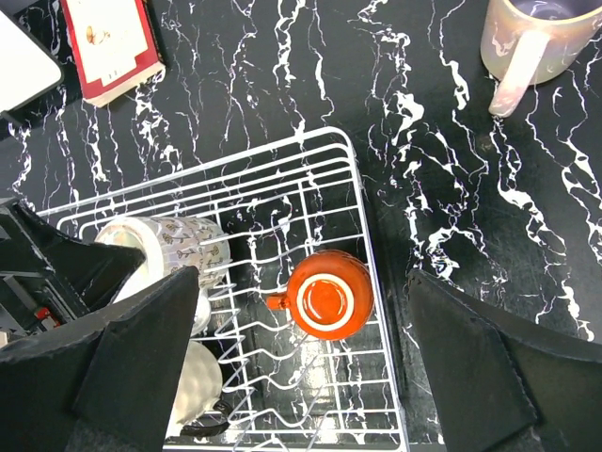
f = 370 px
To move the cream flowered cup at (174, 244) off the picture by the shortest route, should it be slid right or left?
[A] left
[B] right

[A] left

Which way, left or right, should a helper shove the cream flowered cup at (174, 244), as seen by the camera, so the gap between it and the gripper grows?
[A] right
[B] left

[B] left

